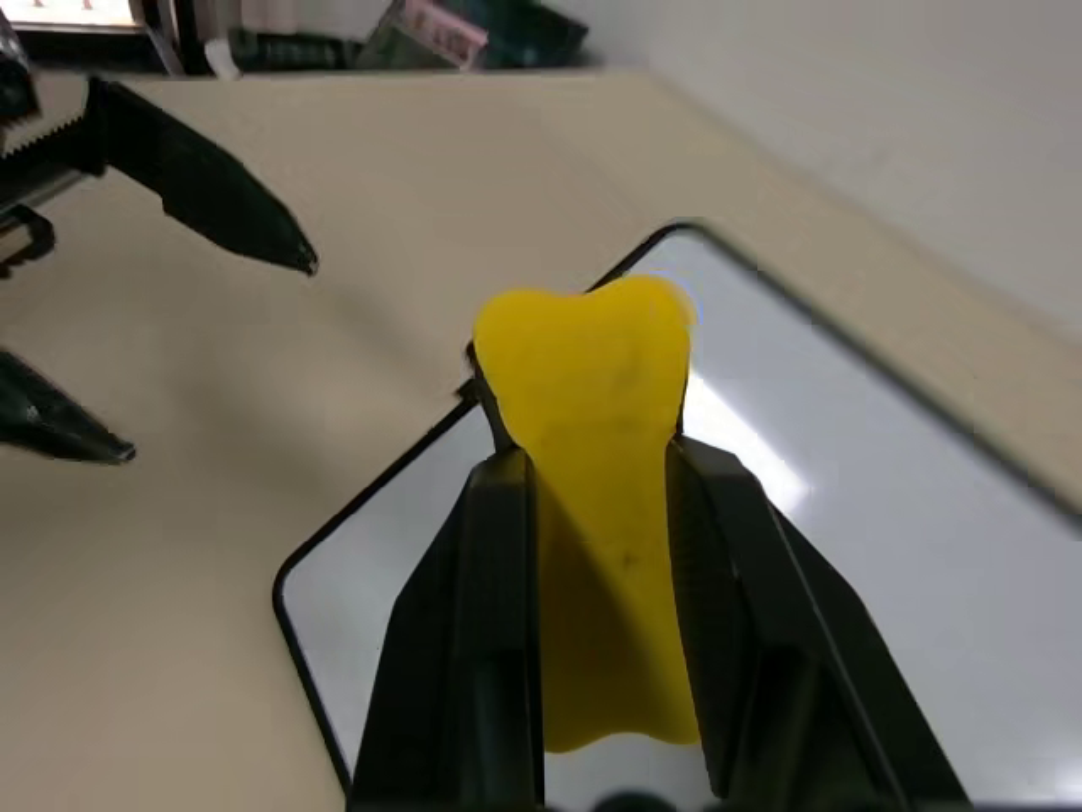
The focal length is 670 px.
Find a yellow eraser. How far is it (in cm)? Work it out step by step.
Pixel: (589, 398)
Endpoints: (579, 295), (608, 734)
Apparent span = sqrt((608 - 579)^2 + (734 - 295)^2) = 440 px
Physical span ≈ 6.6 cm
Depth = focal length * physical span / apparent span = 670 * 6.6 / 440 = 10.1 cm
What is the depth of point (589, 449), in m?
0.101
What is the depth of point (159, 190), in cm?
20.2
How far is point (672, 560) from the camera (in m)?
0.097
